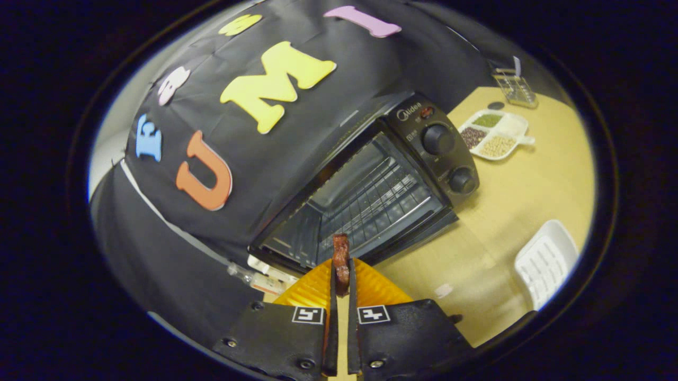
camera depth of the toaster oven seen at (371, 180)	0.395 m.
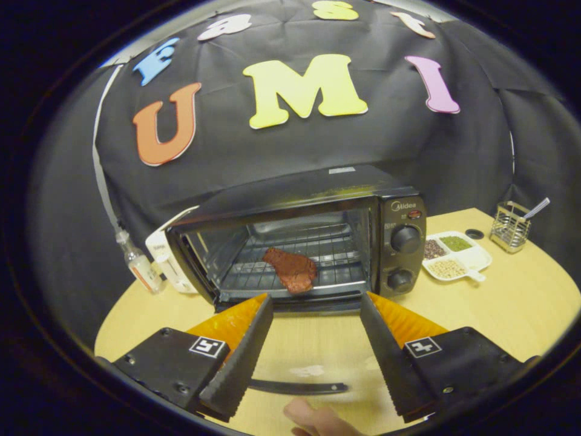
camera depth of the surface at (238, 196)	0.316 m.
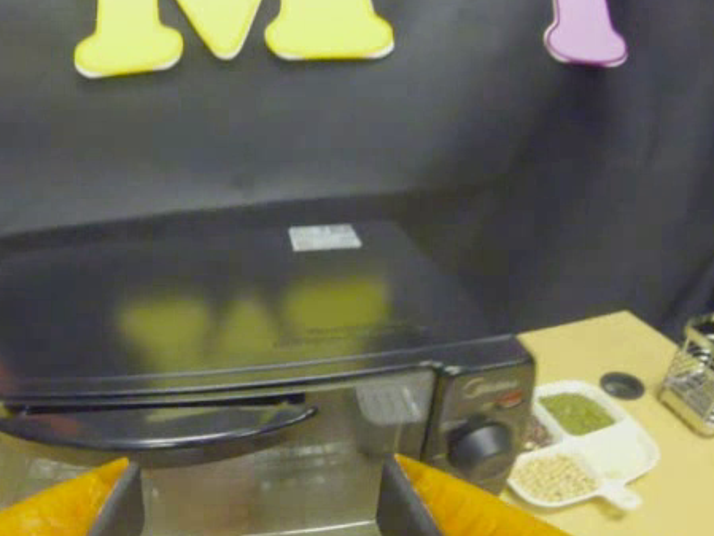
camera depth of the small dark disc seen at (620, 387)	0.488 m.
